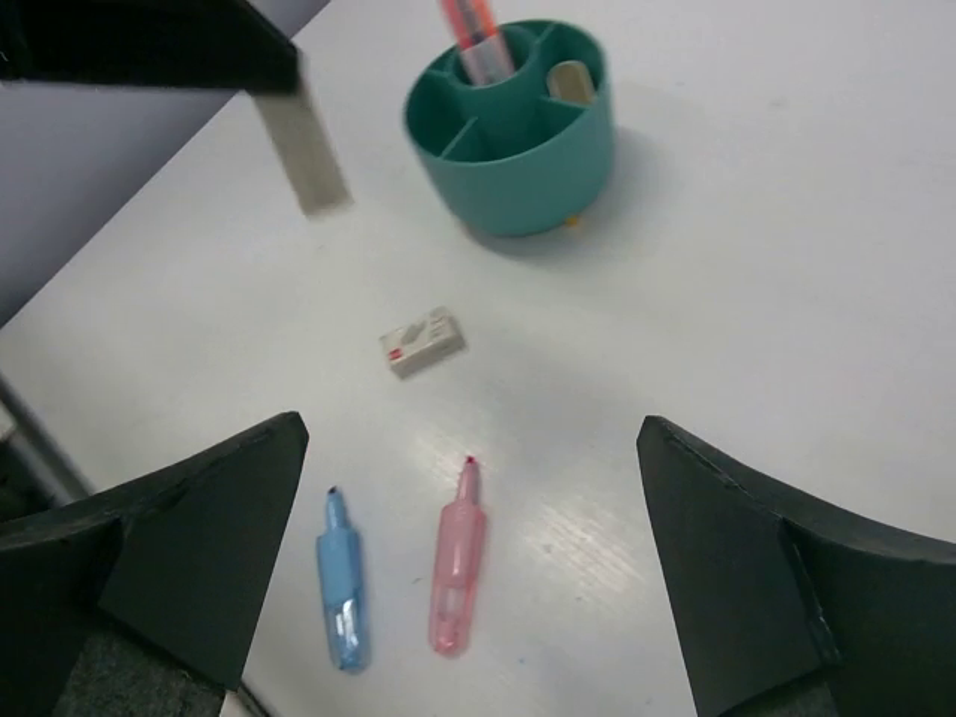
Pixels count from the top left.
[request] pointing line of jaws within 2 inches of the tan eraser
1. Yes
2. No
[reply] 2.
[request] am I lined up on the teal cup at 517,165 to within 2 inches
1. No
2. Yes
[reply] 1.
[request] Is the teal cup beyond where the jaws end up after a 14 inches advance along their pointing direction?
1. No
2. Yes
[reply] 1.
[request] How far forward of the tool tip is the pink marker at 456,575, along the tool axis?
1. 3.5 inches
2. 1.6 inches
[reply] 2.
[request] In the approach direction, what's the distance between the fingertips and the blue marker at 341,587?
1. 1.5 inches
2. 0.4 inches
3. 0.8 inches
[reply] 1.
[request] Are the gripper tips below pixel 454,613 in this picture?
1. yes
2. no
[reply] 2.
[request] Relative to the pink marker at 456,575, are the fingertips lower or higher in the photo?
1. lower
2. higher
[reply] 2.
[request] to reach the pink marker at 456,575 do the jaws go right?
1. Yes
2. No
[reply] 2.
